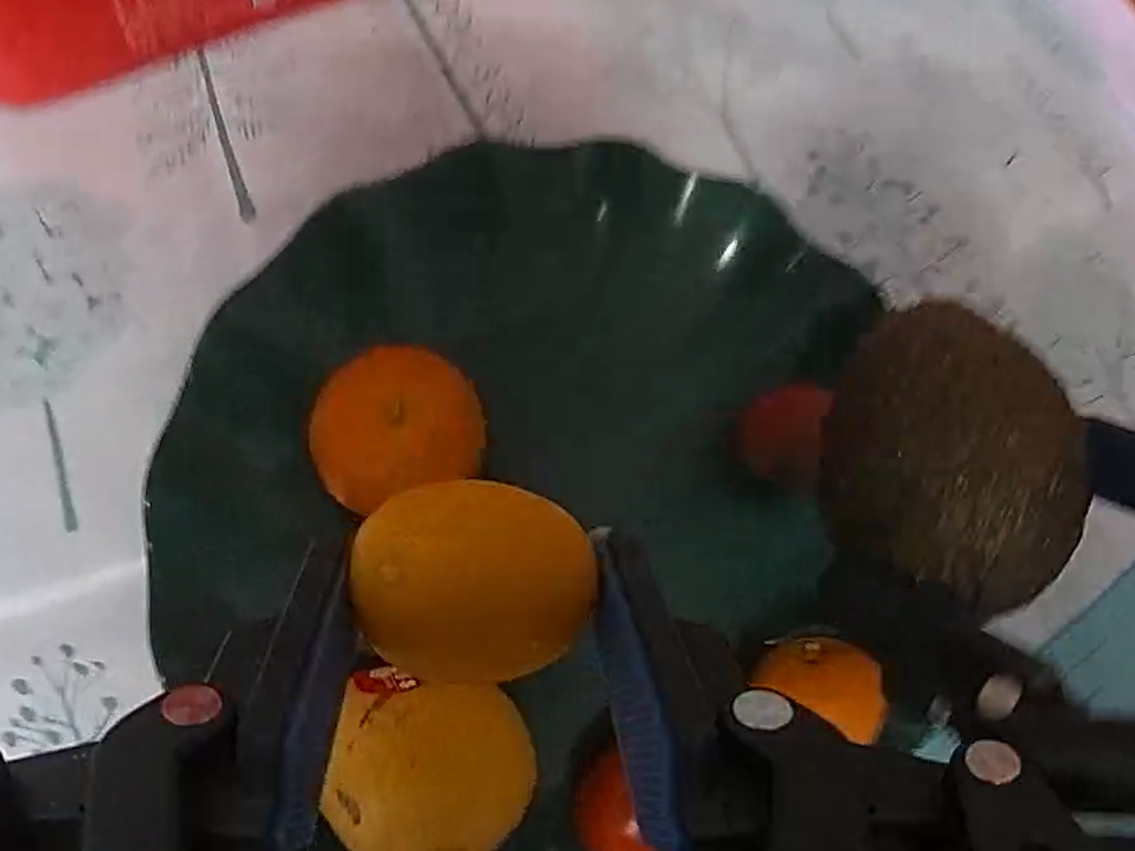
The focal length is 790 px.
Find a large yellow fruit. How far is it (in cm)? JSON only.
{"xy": [471, 582], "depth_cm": 10.6}
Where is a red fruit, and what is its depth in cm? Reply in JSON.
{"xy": [607, 826], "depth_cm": 17.1}
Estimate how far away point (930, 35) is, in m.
0.315
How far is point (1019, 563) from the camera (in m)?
0.117
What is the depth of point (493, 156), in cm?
23.3
